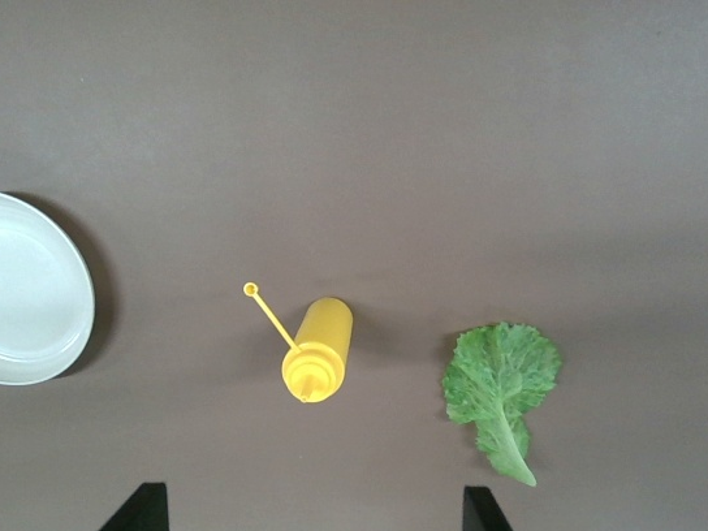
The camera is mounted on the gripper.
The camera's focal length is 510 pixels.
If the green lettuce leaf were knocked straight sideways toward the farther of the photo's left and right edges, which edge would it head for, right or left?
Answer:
left
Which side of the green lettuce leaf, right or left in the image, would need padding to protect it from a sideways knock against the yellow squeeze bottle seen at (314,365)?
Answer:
left
